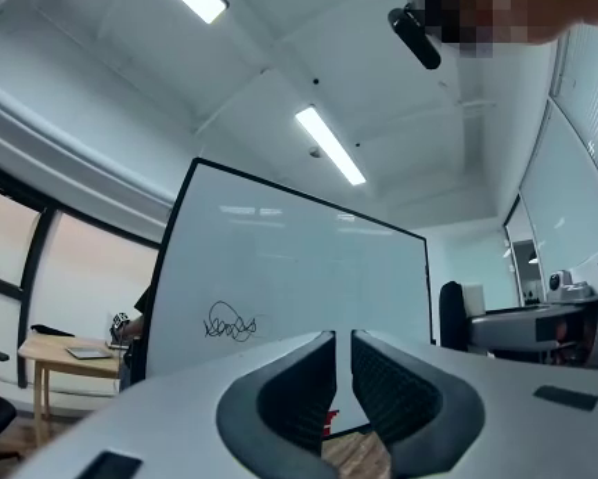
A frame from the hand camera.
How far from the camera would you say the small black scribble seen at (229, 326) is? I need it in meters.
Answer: 0.589
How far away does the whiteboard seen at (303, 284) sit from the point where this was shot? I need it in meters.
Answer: 0.715
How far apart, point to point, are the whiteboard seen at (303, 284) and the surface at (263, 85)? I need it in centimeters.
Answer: 211.5
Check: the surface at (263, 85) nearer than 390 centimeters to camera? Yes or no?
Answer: yes
